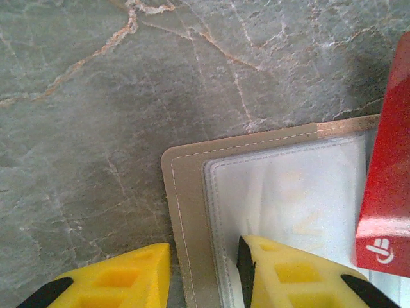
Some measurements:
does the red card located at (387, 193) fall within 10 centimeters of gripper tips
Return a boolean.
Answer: true
